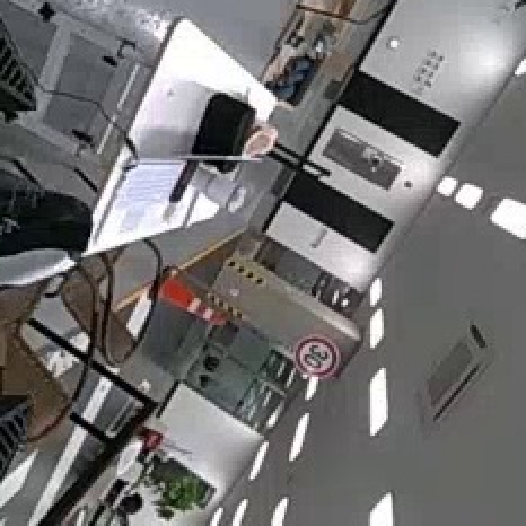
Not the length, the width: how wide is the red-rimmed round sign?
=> 45 cm
